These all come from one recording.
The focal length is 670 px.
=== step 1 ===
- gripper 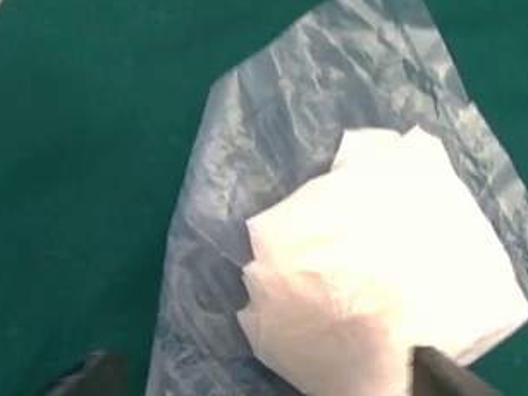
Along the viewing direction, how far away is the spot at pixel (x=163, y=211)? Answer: 7.1 in
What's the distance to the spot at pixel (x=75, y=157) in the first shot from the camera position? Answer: 7.1 in
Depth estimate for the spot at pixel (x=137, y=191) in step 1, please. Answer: 7.1 in
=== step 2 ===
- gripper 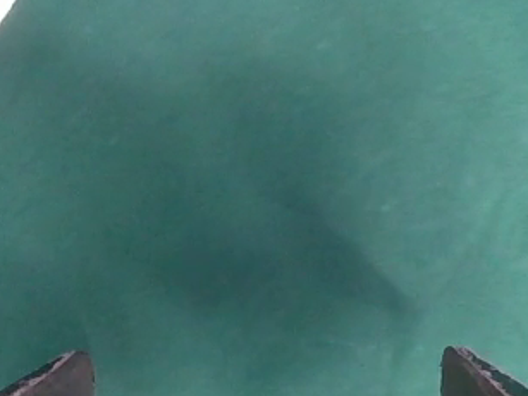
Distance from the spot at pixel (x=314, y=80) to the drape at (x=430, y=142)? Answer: 1.2 in
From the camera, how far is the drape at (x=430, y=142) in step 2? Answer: 5.8 in
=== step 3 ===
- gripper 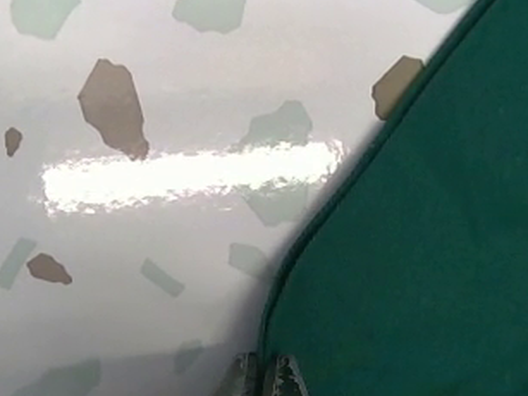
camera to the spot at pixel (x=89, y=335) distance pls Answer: 5.4 in
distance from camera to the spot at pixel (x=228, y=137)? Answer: 5.8 in
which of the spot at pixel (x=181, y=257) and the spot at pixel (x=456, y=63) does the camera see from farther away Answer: The spot at pixel (x=456, y=63)
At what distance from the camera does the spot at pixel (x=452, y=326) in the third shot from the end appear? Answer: 7.2 in
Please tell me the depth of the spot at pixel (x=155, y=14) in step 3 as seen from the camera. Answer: 5.5 in
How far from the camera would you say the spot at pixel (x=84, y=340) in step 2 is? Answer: 6.0 in
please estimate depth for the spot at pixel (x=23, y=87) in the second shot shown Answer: 5.3 in
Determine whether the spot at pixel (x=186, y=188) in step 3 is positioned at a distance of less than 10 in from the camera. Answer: Yes
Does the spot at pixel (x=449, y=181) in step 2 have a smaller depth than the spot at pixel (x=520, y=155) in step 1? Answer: Yes
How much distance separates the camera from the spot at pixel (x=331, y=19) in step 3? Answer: 6.2 in
